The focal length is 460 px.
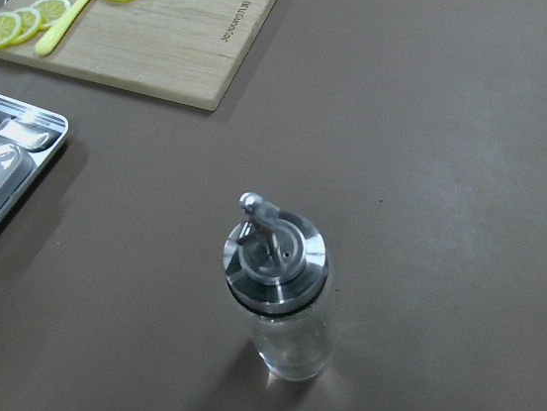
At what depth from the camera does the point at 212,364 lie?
36.0 centimetres

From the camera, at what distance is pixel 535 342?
0.346m

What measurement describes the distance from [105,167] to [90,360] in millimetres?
191

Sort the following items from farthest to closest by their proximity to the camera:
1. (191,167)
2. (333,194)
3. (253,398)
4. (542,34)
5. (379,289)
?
(542,34)
(191,167)
(333,194)
(379,289)
(253,398)

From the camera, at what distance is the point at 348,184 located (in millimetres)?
431

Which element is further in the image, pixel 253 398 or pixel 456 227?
pixel 456 227

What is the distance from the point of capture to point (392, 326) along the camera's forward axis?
1.188ft

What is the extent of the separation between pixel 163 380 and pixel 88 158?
24.2 cm

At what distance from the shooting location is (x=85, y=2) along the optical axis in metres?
0.567

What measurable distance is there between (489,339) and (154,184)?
32.6cm

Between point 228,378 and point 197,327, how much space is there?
0.163ft

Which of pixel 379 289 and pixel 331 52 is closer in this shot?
pixel 379 289

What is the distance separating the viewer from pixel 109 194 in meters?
0.450

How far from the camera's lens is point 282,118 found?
1.566ft

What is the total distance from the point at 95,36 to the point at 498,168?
463mm

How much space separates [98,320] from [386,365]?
0.785 ft

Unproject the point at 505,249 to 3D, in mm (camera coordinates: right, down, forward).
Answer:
(198, 37, 385)

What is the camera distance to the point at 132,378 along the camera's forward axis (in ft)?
1.184

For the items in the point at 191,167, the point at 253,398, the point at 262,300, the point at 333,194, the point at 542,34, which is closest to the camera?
the point at 262,300

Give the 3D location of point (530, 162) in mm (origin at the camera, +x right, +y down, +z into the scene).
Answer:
(240, -40, 424)

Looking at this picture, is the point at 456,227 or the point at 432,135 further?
the point at 432,135

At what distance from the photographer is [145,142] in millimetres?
478

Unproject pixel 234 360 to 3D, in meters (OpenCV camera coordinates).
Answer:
(-0.031, 0.123, 0.360)
